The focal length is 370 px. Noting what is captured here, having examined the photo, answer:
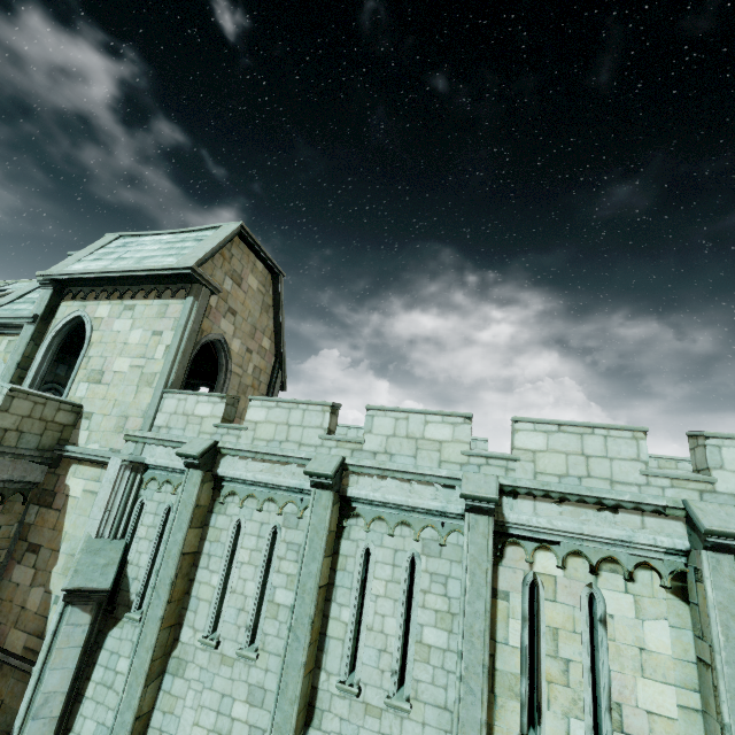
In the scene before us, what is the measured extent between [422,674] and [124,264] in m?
14.0

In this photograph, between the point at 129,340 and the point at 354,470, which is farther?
the point at 129,340

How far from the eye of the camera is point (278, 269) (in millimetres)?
15648

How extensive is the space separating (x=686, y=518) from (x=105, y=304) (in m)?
16.4

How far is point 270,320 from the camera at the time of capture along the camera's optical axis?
1598 cm

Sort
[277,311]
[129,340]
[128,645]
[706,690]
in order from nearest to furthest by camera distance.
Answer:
[706,690] < [128,645] < [129,340] < [277,311]

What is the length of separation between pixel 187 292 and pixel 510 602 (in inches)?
464

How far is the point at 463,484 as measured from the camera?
6.91m

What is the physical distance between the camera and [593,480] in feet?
22.6

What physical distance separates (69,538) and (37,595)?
1.44 m

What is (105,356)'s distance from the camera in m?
11.7

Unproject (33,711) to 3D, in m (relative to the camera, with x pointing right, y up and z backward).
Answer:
(-6.95, -7.17, -7.66)

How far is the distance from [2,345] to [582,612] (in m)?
19.1

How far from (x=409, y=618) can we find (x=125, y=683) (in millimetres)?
6518

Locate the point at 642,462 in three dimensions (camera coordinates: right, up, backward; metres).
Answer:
(5.08, -1.75, -6.78)

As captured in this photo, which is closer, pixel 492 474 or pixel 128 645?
pixel 492 474

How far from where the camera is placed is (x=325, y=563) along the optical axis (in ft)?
24.8

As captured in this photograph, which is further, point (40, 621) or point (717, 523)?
point (40, 621)

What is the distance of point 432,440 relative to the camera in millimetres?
7965

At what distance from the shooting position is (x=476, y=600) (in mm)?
6453

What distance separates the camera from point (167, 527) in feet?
30.1

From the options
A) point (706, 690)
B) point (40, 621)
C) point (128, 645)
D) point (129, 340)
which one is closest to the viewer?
point (706, 690)

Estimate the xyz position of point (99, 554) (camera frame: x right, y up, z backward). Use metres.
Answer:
(-6.44, -4.48, -8.83)
